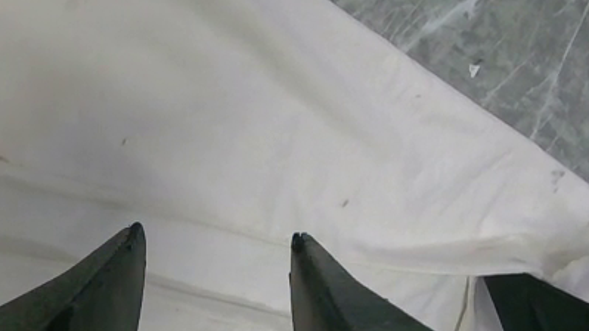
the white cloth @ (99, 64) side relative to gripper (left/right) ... left
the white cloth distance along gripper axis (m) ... 0.10
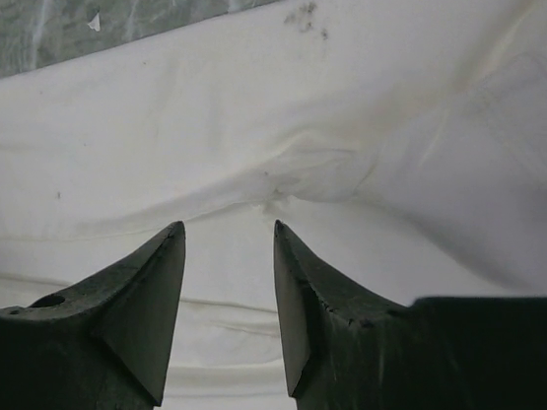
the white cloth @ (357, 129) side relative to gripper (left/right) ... right
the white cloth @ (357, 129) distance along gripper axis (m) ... 0.06
